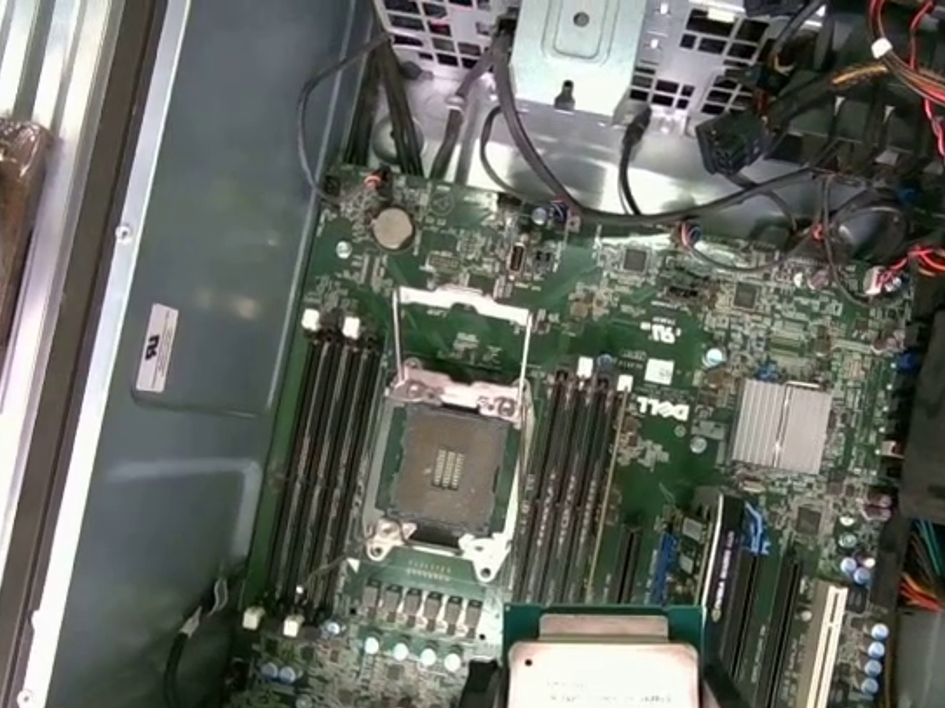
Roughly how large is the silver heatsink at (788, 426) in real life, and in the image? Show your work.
True size ~ 4.4 cm
Edge pixels: (739, 419), (826, 433)
Size in the image = sqrt((826 - 739)**2 + (433 - 419)**2) = 88 px
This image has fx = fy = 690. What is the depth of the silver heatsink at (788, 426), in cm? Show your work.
Distance from the camera = focal length * true size / size in the image = 690 * 4.4 / 88 = 34.5 cm
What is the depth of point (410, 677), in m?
0.345
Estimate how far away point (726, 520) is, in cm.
27.9
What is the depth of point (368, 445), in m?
0.347
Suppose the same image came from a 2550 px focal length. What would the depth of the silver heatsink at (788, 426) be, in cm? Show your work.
Distance from the camera = focal length * true size / size in the image = 2550 * 4.4 / 88 = 127.5 cm
